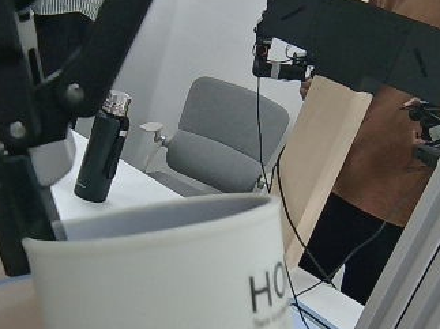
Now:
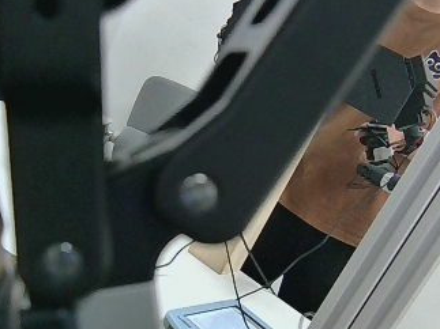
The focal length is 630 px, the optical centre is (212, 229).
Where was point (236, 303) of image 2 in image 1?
[293, 301]
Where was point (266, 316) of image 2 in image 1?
[326, 310]
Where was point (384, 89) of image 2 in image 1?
[429, 67]
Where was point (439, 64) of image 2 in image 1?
out of view
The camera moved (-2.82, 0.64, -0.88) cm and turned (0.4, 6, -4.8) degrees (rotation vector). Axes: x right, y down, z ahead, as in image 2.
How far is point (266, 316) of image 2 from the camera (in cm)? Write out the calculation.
Match in image 1: (326, 310)
Lens distortion: small
With the camera's turn undone = (326, 310) rotated by (-0.4, -6, 4.8) degrees = (252, 320)
Parallax in x = 252 - 266 = -14 px
Pixels from centre = 252 - 212 = 40 px
Depth = (focal length * move right - pixels from centre * move ahead) / parallax = (630 * (-2.82) - 40 * (-0.88)) / (-14) = (-1776.6 - (-35.2)) / (-14) = -1741.4 / (-14) = 124.4 cm
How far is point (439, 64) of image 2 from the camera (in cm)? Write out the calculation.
Match in image 1: out of view, so can't triangulate
Depth by eye ~ 154.5 cm
